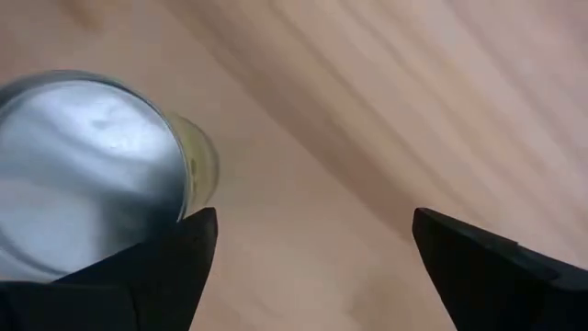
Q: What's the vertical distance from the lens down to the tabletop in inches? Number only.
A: 7.7
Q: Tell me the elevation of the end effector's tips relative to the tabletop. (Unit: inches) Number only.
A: 3.6
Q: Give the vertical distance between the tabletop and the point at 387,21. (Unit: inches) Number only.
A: 0.0
